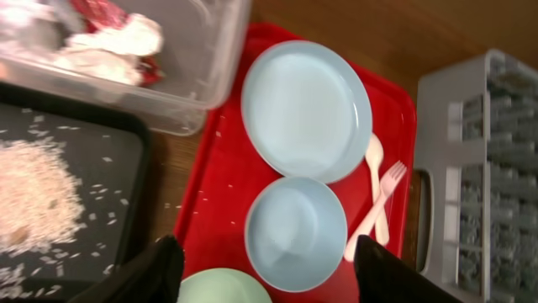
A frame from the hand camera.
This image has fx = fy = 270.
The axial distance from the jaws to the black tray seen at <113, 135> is 184 mm.
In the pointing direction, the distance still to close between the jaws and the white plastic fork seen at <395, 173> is 266 mm.
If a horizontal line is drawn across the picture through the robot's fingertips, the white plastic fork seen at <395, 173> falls above it.
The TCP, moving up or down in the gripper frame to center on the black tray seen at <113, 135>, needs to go 34 mm down.
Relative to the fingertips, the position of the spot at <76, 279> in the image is lower.
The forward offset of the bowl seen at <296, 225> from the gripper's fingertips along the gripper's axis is 188 mm.
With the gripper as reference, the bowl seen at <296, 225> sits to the right.
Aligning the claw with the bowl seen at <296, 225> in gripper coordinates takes 33 mm right and 154 mm down.
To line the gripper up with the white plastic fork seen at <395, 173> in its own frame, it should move 181 mm right and 127 mm down.
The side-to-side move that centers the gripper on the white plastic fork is 181 mm right.
